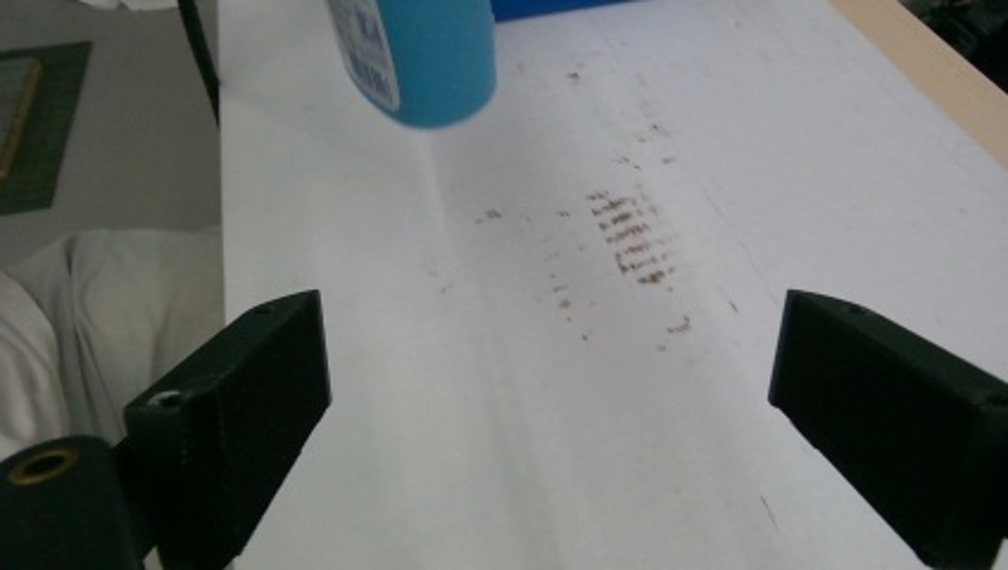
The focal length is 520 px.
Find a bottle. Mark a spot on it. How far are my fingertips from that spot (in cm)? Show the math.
Where the fingertips would meet: pixel (544, 314), depth ≈ 11.2 cm
Bottle: pixel (414, 41), depth ≈ 13.6 cm
Forward = object depth - fingertip depth = 13.6 - 11.2 = 2.4 cm
Right of the fingertips ≈ -3.2 cm
Down from the fingertips ≈ -7.1 cm
Total distance = sqrt(forward^2 + right^2 + down^2) = sqrt(2.4^2 + (-3.2)^2 + (-7.1)^2) = 8.1 cm
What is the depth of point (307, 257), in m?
0.306
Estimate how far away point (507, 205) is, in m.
0.325
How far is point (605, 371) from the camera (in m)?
0.270
